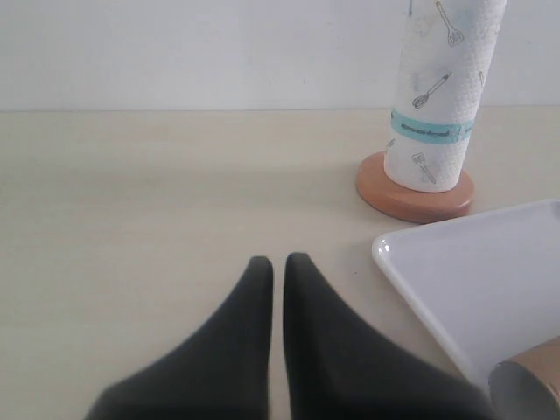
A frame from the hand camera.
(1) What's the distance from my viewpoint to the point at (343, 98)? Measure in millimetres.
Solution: 683 millimetres
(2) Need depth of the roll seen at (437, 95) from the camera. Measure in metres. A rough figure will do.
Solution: 0.38 metres
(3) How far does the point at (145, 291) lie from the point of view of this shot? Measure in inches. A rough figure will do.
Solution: 14 inches
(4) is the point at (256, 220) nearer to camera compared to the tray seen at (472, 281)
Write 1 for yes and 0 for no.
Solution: 0
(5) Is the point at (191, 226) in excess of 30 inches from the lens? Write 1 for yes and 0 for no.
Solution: 0
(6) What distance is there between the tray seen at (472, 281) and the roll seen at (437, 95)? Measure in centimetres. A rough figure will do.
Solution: 16 centimetres
